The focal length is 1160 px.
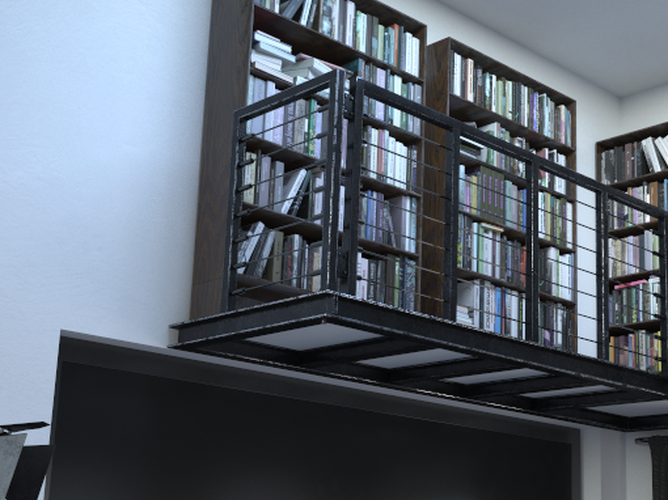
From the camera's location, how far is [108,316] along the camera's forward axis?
4490 millimetres

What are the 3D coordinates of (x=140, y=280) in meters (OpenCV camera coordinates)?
(-0.75, 0.12, 4.62)

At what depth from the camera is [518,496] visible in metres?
6.09

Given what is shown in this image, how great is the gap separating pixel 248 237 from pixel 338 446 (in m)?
1.32

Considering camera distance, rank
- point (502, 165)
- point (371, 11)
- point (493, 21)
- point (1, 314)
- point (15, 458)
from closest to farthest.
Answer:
point (15, 458) → point (1, 314) → point (371, 11) → point (502, 165) → point (493, 21)

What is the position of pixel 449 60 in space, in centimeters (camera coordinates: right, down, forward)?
(57, -92, 567)

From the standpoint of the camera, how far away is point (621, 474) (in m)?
6.55

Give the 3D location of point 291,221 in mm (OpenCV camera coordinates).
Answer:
(-174, -116, 4854)

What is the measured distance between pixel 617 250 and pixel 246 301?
268 cm

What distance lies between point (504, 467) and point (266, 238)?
6.97 feet

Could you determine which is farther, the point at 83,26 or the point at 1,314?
the point at 83,26

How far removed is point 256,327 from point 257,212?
69 cm

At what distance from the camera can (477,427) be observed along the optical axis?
5957mm

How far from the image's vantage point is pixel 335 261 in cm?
405

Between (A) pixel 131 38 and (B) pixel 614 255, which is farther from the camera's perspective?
(B) pixel 614 255

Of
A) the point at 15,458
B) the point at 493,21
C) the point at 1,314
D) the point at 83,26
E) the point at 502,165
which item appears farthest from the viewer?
the point at 493,21

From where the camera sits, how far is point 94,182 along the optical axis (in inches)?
179

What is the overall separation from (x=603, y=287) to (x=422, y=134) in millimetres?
1107

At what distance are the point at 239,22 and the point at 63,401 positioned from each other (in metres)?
1.71

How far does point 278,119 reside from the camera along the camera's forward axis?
192 inches

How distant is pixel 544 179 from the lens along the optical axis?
6.11 metres

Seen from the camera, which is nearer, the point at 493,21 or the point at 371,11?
the point at 371,11

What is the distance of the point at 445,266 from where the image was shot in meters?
4.48
